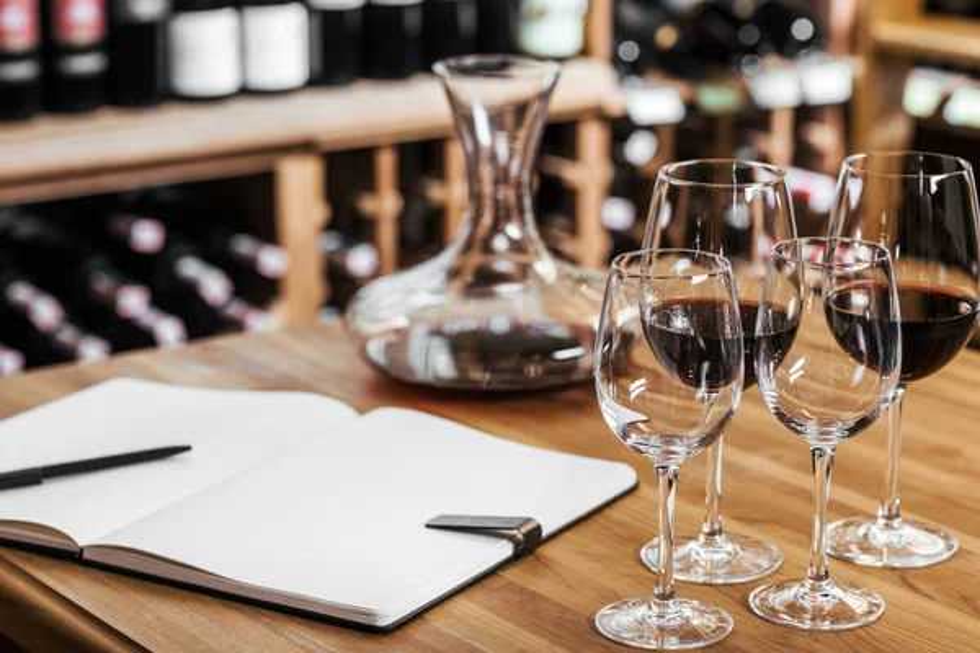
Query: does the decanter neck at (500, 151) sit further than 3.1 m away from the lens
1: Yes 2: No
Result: 2
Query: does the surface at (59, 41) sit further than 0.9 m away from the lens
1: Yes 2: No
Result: 1
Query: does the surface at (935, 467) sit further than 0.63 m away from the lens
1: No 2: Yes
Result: 2
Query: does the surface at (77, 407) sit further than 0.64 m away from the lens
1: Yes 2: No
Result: 1
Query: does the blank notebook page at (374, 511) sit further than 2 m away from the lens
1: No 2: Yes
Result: 1
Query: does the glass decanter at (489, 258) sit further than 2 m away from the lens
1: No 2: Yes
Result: 1
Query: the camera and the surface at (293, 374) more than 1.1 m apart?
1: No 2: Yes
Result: 2
